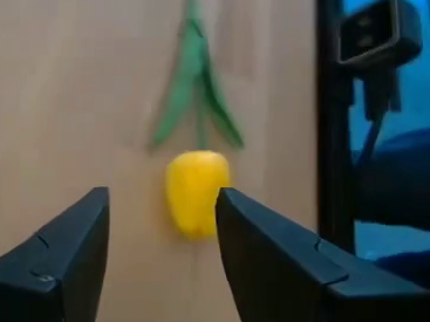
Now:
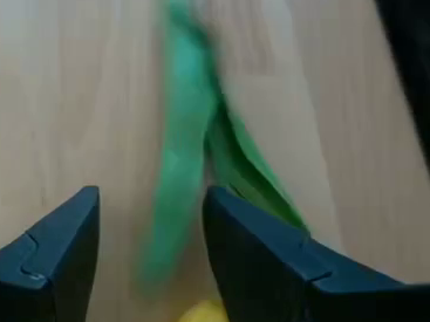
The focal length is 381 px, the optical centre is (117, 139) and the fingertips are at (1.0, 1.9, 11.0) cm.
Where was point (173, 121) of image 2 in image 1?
[177, 77]
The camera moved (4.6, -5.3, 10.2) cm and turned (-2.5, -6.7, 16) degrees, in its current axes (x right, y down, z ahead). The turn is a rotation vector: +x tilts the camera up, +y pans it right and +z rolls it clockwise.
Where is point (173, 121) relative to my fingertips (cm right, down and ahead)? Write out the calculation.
Same point in image 1: (177, 77)
Lens distortion: small
With the camera's turn undone = (177, 77) rotated by (2.5, 6.7, -16) degrees = (201, 37)
Disparity in y = 37 - 121 = -84 px
Pixels from centre = 37 - 139 = -102 px
Depth = (focal length * move down - pixels from centre * move ahead) / disparity = (381 * (-5.3) - (-102) * 10.2) / (-84) = (-2019.3 - (-1040.4)) / (-84) = -978.9 / (-84) = 11.7 cm
Right of the camera = (x - centre x) * depth / focal length = (173 - 117) * 11.7 / 381 = 1.7 cm
Down from the camera = (y - centre y) * depth / focal length = (121 - 139) * 11.7 / 381 = -0.6 cm
From the fingertips = (right, down, depth) - fingertips = (1.7, -0.6, 11.7) - (1.0, 1.9, 11.0) = (0.7, -2.5, 0.7) cm
Between the fingers? no
